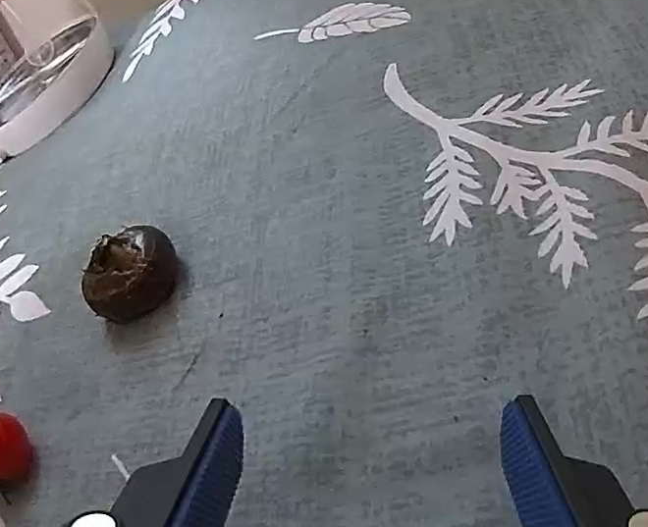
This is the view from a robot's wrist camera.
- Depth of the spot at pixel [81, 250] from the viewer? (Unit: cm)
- about 28.0 cm
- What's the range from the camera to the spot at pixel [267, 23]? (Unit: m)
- about 0.363 m
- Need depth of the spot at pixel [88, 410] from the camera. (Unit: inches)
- about 8.1 in
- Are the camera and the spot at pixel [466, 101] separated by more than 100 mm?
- yes
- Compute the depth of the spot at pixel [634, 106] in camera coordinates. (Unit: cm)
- about 18.0 cm
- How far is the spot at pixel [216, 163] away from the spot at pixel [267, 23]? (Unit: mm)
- about 141 mm
